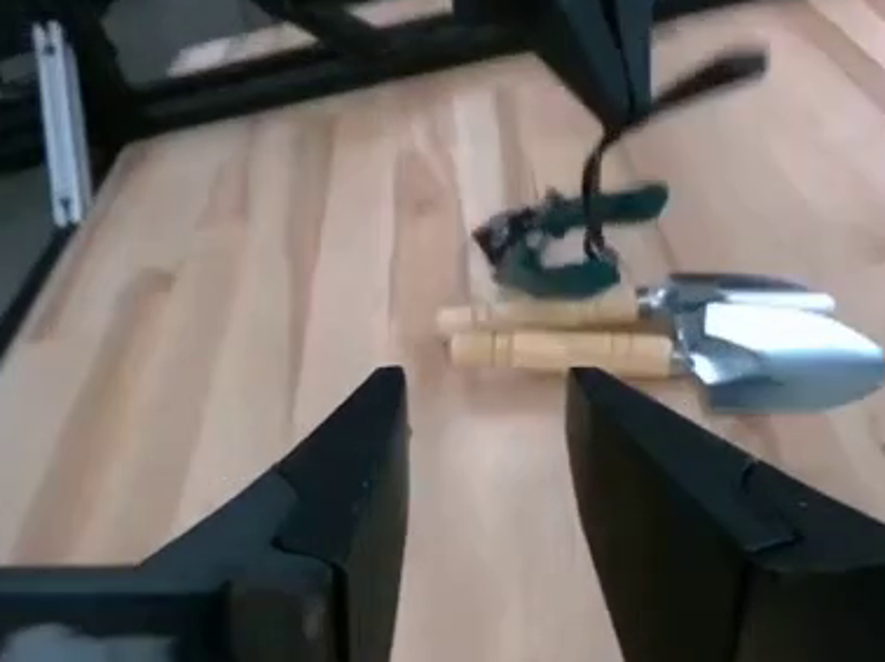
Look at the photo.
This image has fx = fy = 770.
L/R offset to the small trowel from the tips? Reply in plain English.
Roughly 4.7 in to the right.
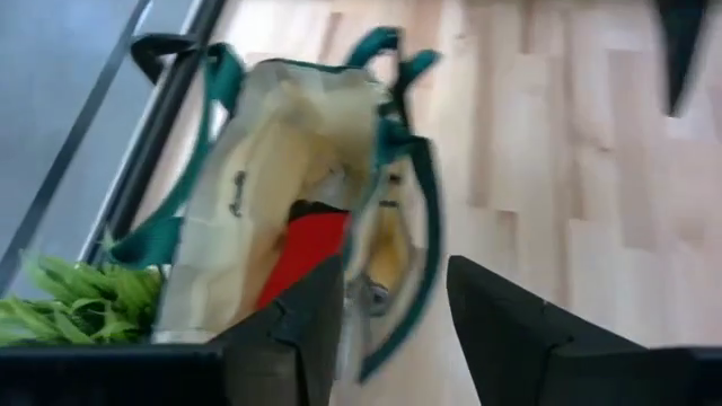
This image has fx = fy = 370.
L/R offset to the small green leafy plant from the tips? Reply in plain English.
Roughly 6.0 in to the left.
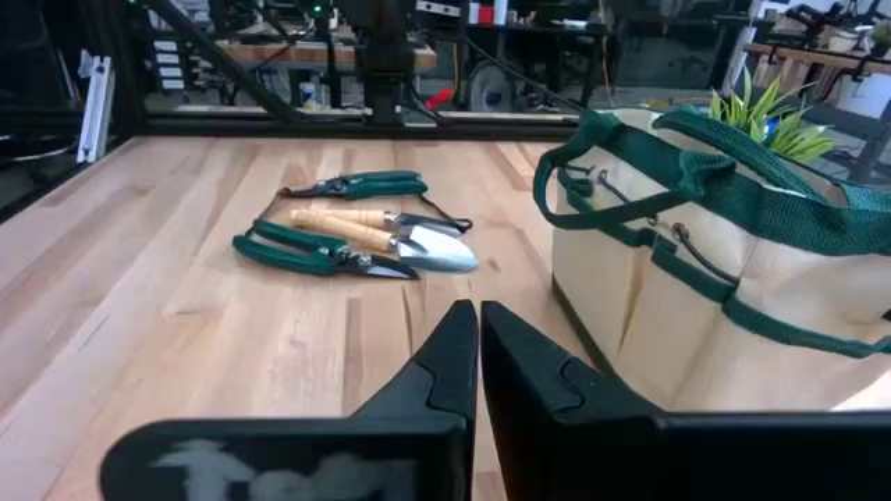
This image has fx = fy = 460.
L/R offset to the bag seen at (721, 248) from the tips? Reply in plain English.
Roughly 4.4 in to the right.
